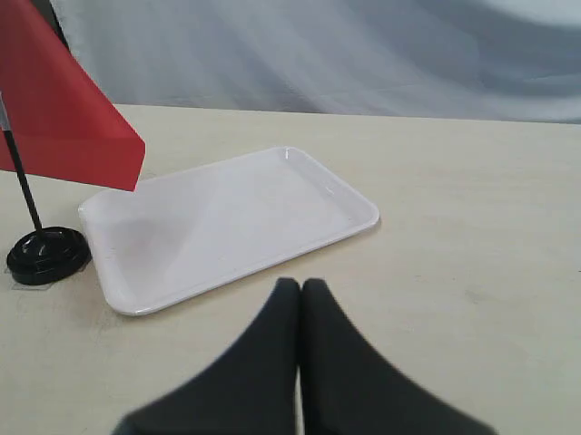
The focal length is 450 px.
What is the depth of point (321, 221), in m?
0.45
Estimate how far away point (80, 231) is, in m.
0.44
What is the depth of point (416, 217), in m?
0.46
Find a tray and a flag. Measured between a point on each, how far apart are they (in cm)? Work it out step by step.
Tray: at (299, 208), depth ≈ 46.8 cm
Flag: at (64, 117), depth ≈ 33.8 cm
Gap in the image plane ≈ 19.3 cm
Depth gap = 46.8 - 33.8 = 13.0 cm
Total distance = √(gap in the image plane² + depth gap²) = √(19.3² + 13.0²) = 23.3 cm
